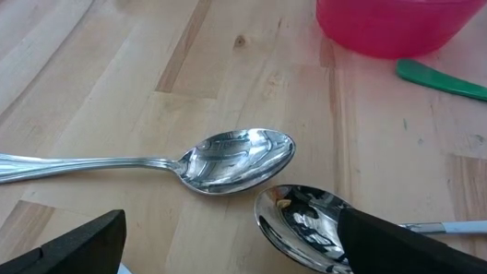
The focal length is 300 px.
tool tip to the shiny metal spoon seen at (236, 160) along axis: 47mm
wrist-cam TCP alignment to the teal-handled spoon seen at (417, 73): right: 135mm, up: 48mm
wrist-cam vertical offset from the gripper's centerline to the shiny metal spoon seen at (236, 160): up: 8mm
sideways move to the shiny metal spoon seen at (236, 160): right: 5mm
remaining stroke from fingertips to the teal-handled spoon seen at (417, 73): 118mm
